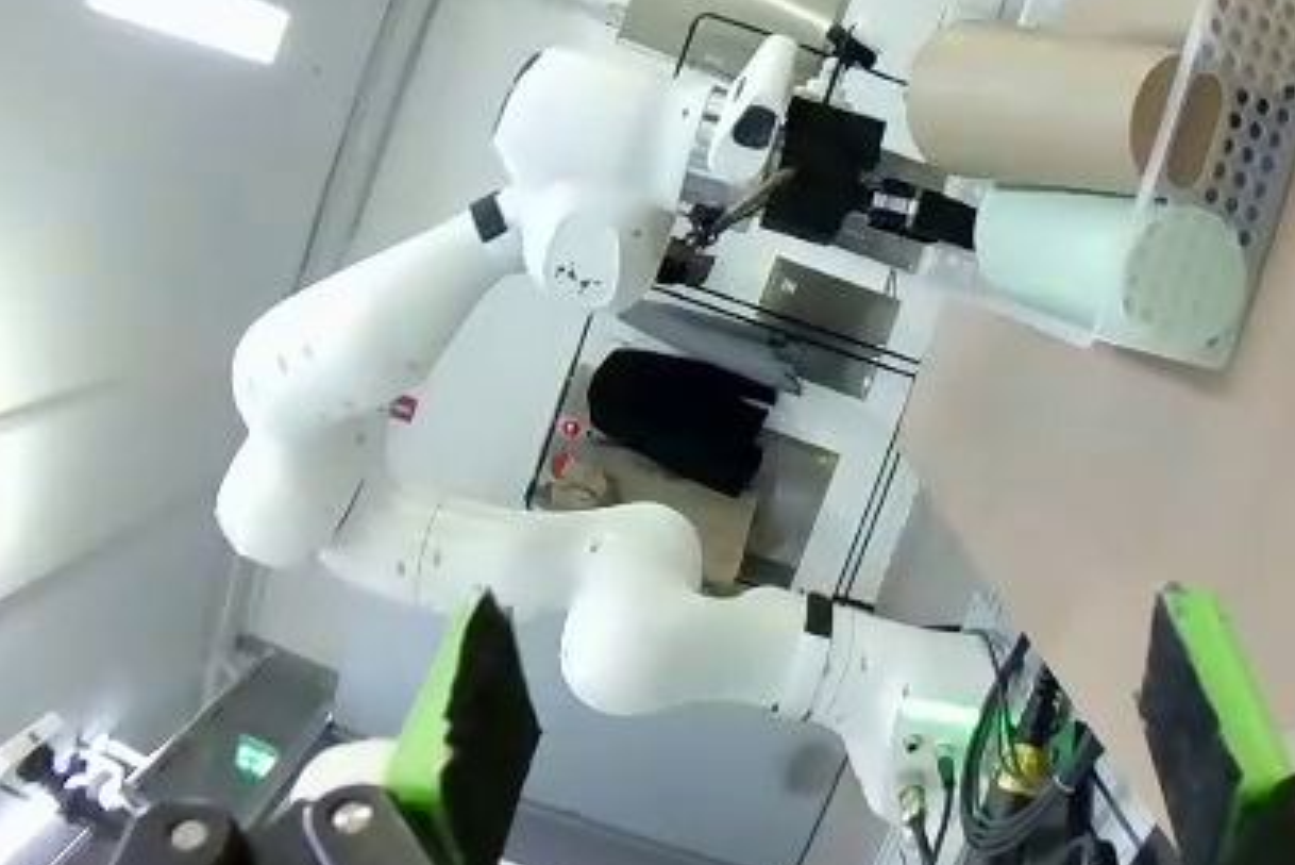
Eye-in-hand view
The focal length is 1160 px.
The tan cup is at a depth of 53 cm.
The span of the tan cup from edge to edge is 7 cm.
